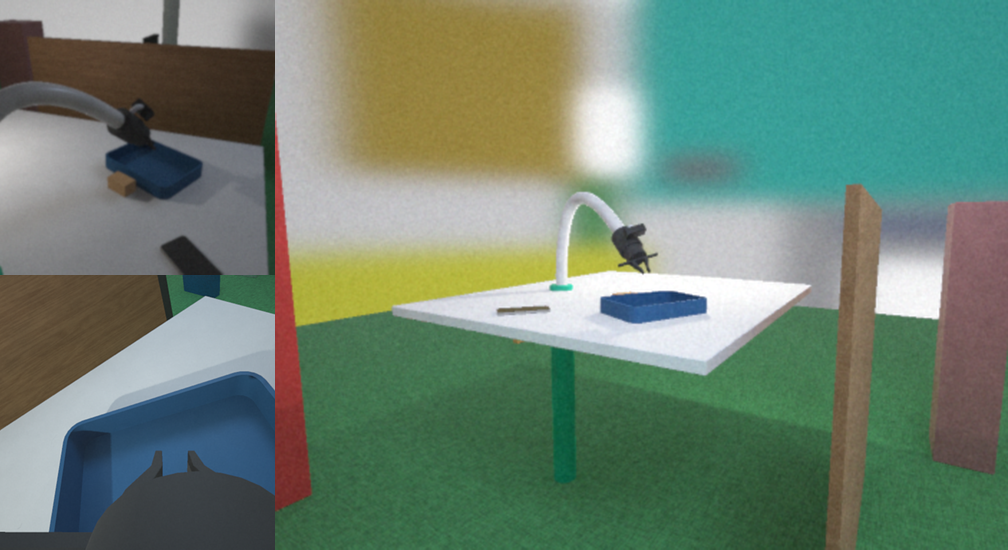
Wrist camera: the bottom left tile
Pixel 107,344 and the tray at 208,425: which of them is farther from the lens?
pixel 107,344

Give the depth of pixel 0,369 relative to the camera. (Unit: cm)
50.7 cm

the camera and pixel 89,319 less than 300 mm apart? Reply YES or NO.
NO

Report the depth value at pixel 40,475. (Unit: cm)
27.8 cm

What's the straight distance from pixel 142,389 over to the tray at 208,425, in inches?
5.2 in

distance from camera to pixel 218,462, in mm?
196 mm

